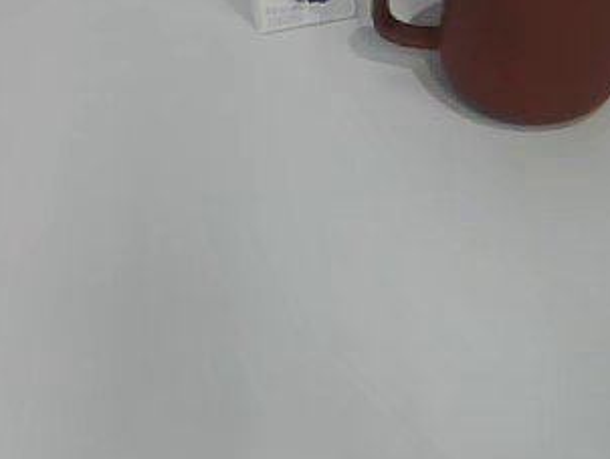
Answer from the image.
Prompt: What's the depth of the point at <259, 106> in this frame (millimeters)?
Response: ~481mm

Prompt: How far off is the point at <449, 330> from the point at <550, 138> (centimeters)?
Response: ~12.5cm

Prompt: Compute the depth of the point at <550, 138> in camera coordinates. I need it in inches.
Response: ~17.8in

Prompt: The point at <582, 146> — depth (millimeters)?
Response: ~448mm

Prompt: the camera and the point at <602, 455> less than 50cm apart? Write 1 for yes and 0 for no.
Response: 1

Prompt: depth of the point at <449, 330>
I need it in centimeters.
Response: ~37.6cm

